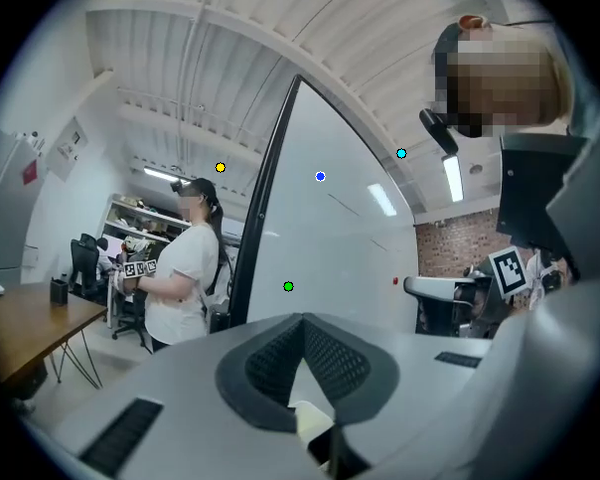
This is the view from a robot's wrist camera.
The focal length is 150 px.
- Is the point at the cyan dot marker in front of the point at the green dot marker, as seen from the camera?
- No
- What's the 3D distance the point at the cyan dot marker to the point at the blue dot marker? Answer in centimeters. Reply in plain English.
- About 264.8 centimeters apart.
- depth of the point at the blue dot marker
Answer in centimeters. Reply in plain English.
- It's roughly 32.6 centimeters from the lens.
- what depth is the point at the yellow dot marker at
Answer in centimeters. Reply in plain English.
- It's about 293.7 centimeters away.
